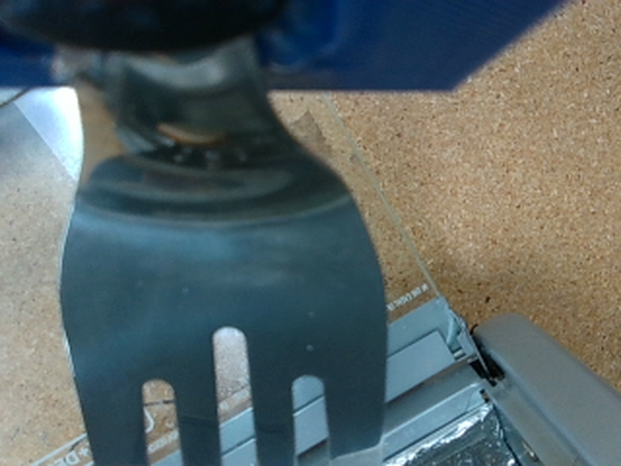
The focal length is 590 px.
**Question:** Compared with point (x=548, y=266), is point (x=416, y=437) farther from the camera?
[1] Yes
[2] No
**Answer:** [2]

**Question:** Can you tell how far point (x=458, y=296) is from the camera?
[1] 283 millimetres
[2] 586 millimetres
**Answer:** [1]

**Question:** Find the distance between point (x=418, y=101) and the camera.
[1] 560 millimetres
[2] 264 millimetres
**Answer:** [2]

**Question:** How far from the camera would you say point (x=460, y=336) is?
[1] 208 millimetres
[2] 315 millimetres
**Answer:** [1]

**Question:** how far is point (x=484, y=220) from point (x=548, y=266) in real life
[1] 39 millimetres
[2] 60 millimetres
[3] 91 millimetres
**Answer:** [1]

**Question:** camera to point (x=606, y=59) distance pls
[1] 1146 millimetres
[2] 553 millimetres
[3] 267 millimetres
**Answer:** [3]

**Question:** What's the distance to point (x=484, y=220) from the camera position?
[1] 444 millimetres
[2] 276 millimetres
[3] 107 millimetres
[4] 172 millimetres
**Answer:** [2]

